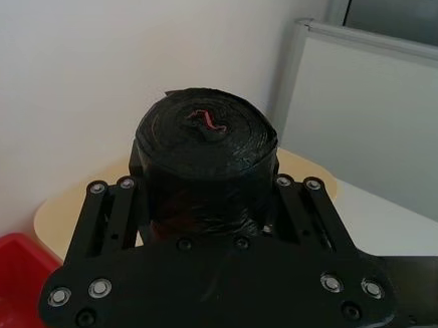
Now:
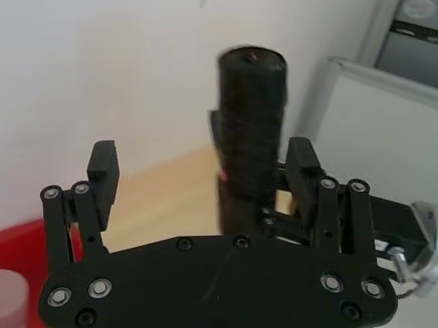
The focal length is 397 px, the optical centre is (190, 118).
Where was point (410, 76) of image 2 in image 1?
[380, 29]
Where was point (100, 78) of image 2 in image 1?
[39, 79]
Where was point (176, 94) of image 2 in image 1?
[132, 82]
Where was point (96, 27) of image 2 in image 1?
[22, 23]
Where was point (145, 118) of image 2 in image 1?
[100, 113]
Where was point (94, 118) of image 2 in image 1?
[40, 123]
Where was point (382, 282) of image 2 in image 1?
on the gripper
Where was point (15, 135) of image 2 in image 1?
out of view
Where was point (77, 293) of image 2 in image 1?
on the gripper
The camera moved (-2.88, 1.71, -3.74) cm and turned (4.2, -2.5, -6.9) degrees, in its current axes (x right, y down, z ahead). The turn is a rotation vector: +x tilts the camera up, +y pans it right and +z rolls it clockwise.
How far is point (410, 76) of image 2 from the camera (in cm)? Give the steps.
In image 1: (380, 29)
Lens distortion: small
Without the rotation = (380, 29) rotated by (-4.2, 2.5, 6.9) degrees = (407, 82)
Parallax in y = 82 - 76 = 6 px, too small to triangulate
Depth ~ 101.1 cm
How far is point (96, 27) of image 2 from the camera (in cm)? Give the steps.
In image 1: (22, 23)
Lens distortion: small
Without the rotation = (22, 23) rotated by (-4.2, 2.5, 6.9) degrees = (55, 37)
Parallax in x = 55 - 96 = -41 px
Pixels from centre = 55 - 190 = -135 px
Depth = (focal length * move right - pixels from centre * move ahead) / parallax = (397 * (-2.88) - (-135) * (-3.74)) / (-41) = (-1143.36 - 504.9) / (-41) = -1648.26 / (-41) = 40.2 cm
